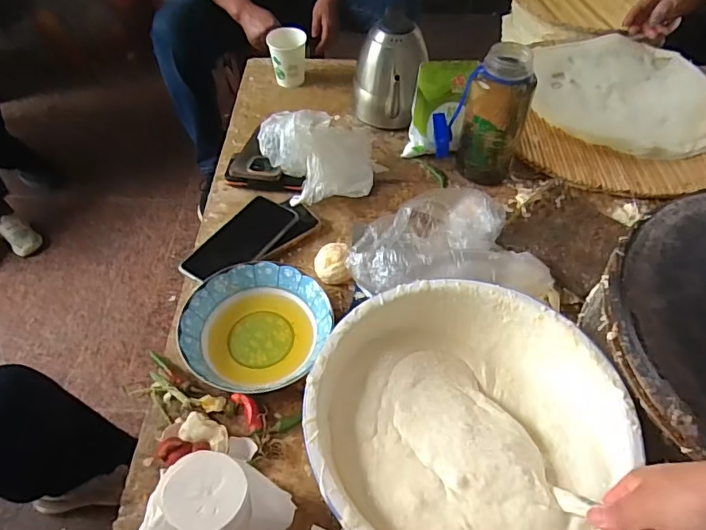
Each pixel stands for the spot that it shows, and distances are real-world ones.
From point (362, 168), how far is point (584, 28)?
2.140ft

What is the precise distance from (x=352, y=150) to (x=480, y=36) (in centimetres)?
179.1

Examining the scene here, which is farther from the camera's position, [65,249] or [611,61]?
[65,249]

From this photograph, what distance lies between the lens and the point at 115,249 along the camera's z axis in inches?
52.15

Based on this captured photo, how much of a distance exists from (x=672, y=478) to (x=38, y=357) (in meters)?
1.19

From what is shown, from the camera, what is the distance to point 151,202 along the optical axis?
1417 mm

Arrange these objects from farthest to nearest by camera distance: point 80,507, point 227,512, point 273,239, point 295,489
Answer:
1. point 80,507
2. point 273,239
3. point 295,489
4. point 227,512

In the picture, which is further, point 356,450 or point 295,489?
point 295,489

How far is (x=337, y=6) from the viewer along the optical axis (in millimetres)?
1341

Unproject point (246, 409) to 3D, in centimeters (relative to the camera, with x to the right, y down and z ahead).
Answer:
(-11.4, 15.5, 54.7)

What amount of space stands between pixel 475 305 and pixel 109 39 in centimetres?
184.9

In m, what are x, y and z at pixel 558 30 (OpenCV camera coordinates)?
(0.436, -0.496, 1.076)

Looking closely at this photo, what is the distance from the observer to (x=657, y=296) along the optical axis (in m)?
0.48

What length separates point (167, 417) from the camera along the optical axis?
0.56 m

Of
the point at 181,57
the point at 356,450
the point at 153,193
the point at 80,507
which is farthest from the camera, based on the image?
the point at 153,193

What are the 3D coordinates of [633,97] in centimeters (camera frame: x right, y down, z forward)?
(49.6, -29.6, 89.9)

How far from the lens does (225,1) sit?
3.947 ft

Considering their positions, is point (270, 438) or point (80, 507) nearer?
point (270, 438)

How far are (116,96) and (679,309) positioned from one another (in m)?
1.92

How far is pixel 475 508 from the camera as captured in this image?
0.41 meters

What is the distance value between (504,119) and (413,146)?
0.17 metres

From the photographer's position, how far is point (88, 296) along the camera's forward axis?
1221 millimetres

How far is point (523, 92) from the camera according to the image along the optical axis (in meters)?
0.68
